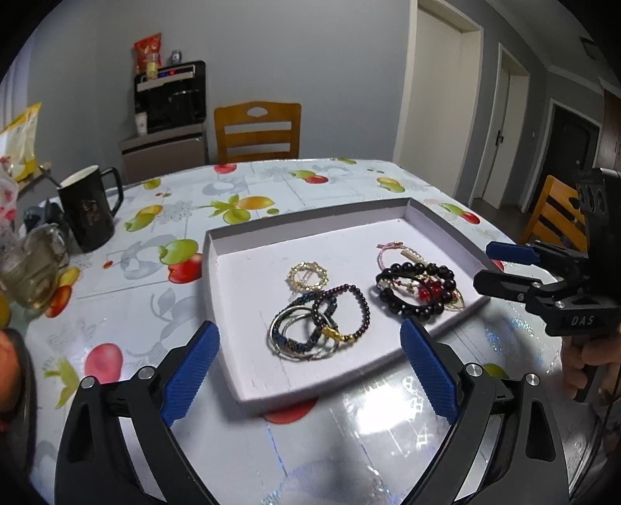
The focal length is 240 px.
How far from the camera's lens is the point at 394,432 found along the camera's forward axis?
4.97 inches

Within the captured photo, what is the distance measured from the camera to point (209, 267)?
21.6cm

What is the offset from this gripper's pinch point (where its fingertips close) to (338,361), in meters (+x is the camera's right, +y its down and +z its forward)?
(0.021, 0.046, 0.042)

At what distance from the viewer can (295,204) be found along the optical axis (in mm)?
380

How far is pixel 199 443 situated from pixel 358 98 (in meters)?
1.64

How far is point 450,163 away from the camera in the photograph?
1.92 meters

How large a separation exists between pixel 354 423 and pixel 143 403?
136mm

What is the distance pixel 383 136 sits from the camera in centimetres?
147.6

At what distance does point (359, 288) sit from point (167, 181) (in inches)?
18.80

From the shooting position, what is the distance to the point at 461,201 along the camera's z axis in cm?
217.4

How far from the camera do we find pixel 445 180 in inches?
79.94

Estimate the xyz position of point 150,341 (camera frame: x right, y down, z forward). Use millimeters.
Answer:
(-142, 75, 168)

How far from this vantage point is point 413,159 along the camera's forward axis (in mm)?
1728

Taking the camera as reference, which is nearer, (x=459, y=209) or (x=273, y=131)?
(x=459, y=209)

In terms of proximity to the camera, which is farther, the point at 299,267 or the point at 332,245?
the point at 332,245

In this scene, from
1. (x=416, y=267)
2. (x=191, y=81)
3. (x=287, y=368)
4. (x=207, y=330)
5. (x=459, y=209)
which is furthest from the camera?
(x=191, y=81)

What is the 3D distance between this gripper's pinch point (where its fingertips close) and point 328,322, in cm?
6.9

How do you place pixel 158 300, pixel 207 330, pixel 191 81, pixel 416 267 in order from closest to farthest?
1. pixel 207 330
2. pixel 158 300
3. pixel 416 267
4. pixel 191 81

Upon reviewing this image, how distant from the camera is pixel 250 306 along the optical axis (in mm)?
210

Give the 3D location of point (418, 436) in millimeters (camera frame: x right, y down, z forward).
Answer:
(76, 127, 121)

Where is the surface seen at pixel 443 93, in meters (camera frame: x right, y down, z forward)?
(1.140, -1.405, 1.456)

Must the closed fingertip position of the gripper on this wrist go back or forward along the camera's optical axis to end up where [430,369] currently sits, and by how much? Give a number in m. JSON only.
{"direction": "back", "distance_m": 0.052}

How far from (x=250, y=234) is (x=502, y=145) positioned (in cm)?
357.1

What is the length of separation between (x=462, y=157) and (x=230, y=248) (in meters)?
2.35

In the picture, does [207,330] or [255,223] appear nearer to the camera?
[207,330]

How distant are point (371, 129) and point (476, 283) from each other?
156.9 centimetres

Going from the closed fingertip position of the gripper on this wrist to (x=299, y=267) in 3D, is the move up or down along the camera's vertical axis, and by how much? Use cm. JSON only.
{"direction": "up", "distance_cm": 2.5}
